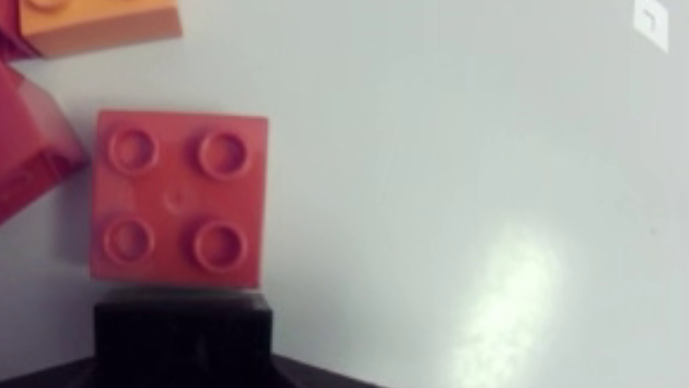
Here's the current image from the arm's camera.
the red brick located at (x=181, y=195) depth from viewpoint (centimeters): 9.2
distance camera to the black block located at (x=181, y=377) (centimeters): 8.6
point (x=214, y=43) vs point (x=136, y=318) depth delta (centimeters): 2.9
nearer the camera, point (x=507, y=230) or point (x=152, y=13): point (x=152, y=13)
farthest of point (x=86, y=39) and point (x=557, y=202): point (x=557, y=202)
